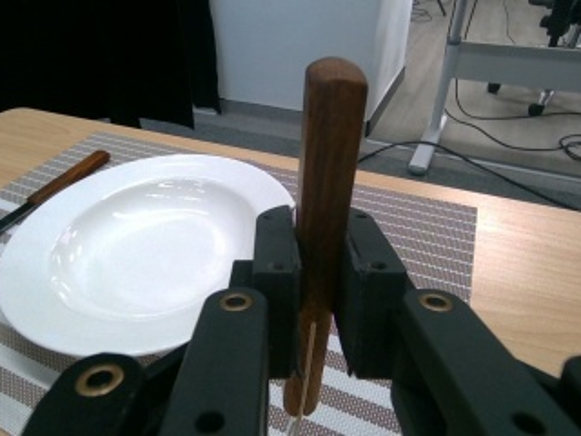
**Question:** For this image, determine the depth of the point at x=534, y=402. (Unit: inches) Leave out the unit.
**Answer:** 2.0

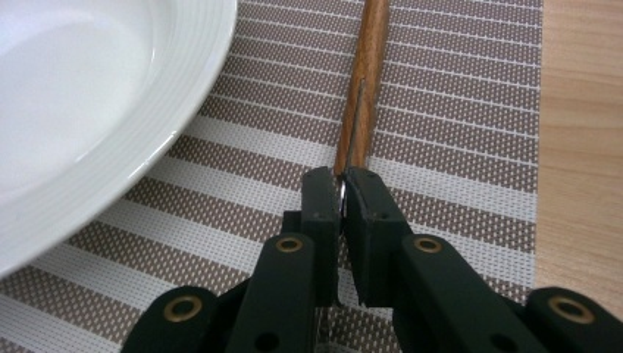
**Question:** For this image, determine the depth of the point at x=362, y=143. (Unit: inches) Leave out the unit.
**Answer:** 4.1

